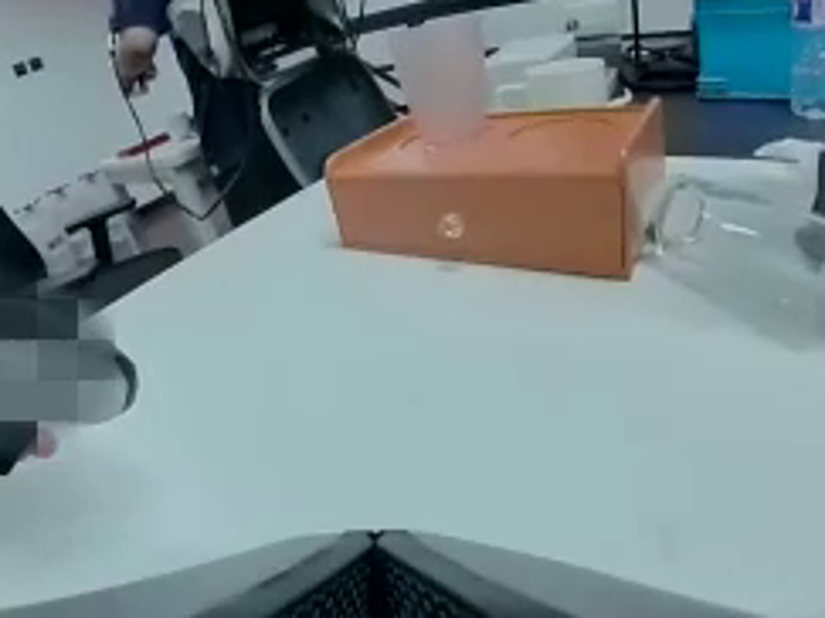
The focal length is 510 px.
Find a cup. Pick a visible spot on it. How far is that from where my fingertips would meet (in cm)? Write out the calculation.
Where the fingertips would meet: at (337, 522), depth ≈ 10.7 cm
Cup: at (449, 83), depth ≈ 38.3 cm
Forward = object depth - fingertip depth = 38.3 - 10.7 = 27.6 cm
Right of the fingertips ≈ 6.9 cm
Down from the fingertips ≈ -20.7 cm
Straight-line distance = √(forward² + right² + down²) = √(27.6² + 6.9² + (-20.7)²) = 35.2 cm
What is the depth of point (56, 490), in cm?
25.8
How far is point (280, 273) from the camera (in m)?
0.445
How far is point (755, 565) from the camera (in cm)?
14.0
